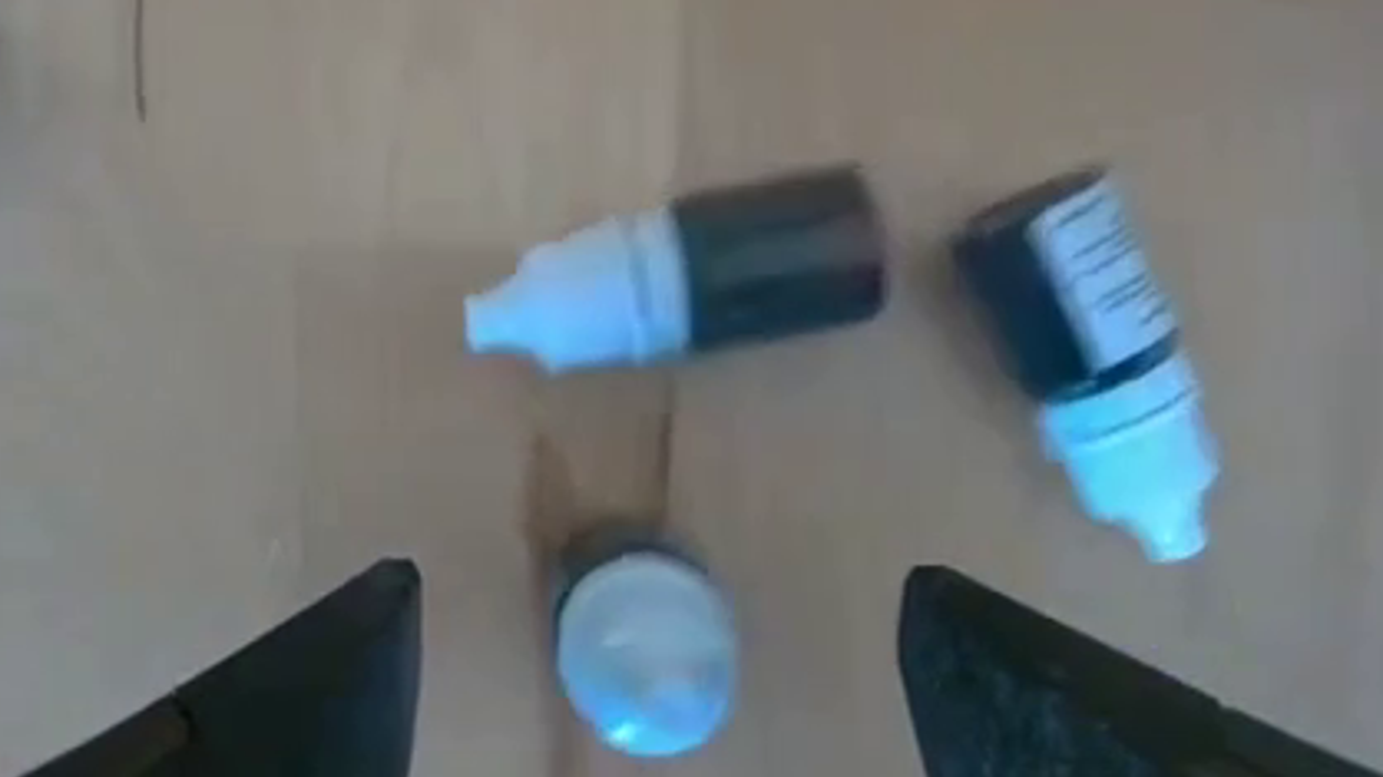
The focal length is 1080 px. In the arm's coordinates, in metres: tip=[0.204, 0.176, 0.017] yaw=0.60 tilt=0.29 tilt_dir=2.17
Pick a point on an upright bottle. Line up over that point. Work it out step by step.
Upright bottle: at (646, 646)
Spot straight below the gripper: (673, 628)
Gap right in the picture ~ -0.003 m
Gap up in the picture ~ 0.001 m
Picture right, in the arm's axes = (cos(yaw), sin(yaw)) = (cos(0.60), sin(0.60)) = (0.825, 0.565)
Picture up, in the arm's axes = (-sin(yaw), cos(yaw)) = (-0.565, 0.825)
Move = gap right * picture right + gap up * picture up = -0.003 * (0.825, 0.565) + 0.001 * (-0.565, 0.825) = (-0.003, -0.001) m
Target = tip + move = (0.204, 0.176) + (-0.003, -0.001) = (0.201, 0.175) m
Distance to move = sqrt((-0.003)**2 + (-0.001)**2) = 0.003 m
Lined up to begin with (within 0.02 m)? 0.003 < 0.02, so yes
